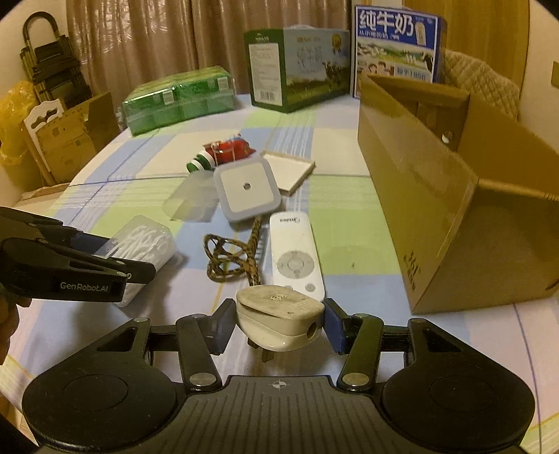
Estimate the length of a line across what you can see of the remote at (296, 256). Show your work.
Real size ≈ 4.0 cm
Edge pixels: (272, 258), (317, 255)
Apparent size = sqrt((317 - 272)^2 + (258 - 255)^2) = 45 px
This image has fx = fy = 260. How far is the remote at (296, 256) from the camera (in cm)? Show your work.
Depth = focal length * real size / apparent size = 260 * 4.0 / 45 = 23.1 cm
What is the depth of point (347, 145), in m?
0.415
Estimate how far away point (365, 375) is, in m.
0.059
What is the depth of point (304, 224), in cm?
26.1
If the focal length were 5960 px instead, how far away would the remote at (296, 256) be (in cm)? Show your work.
Depth = focal length * real size / apparent size = 5960 * 4.0 / 45 = 529.8 cm
